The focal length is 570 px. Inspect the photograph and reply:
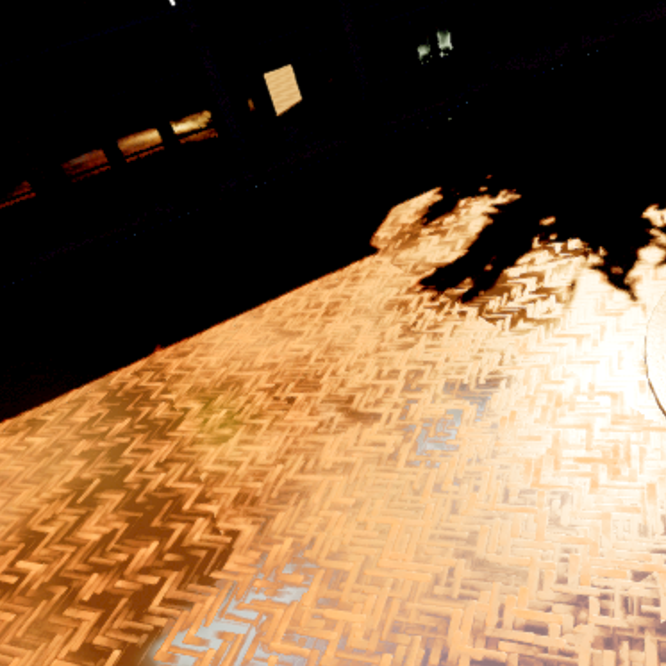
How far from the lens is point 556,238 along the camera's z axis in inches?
333

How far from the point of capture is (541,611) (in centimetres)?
370

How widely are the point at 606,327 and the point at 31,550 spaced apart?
6629 millimetres

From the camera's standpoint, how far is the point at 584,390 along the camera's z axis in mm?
5492

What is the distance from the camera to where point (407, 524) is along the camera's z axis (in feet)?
15.6

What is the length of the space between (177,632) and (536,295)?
5589 mm

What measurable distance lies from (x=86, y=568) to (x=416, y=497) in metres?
3.26

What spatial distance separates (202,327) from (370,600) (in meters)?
6.08

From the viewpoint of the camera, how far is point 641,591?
3585 mm

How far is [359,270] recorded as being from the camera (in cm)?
953

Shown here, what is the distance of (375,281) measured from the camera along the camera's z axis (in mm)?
9020

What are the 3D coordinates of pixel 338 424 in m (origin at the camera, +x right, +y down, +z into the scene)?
(0.08, 1.02, 6.25)

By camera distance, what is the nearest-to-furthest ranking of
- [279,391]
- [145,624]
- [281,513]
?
[145,624] < [281,513] < [279,391]

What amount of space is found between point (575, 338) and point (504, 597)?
3.37 meters

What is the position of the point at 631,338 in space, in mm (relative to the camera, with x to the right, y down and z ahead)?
(3260, 61, 5959)

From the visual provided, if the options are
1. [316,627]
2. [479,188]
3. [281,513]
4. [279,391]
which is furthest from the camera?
[479,188]

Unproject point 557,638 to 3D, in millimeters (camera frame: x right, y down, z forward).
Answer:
(1520, 2062, 3505)

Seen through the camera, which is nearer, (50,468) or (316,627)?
(316,627)

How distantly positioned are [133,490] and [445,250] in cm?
576

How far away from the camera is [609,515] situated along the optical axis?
418cm

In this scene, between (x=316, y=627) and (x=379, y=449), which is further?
(x=379, y=449)

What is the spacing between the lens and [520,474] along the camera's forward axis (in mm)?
4830

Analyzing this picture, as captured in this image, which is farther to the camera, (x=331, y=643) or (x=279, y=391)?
(x=279, y=391)
